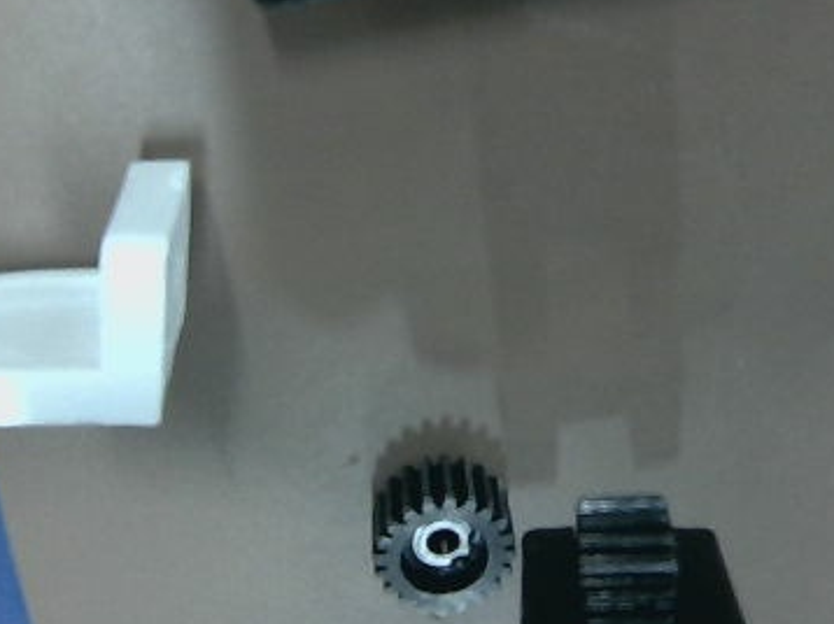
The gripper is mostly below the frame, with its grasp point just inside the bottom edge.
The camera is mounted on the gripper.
sideways and vertical correction to aim the gripper at the bearing gear at (x=443, y=525) (meters)?
Answer: Just 0.026 meters left and 0.010 meters up.
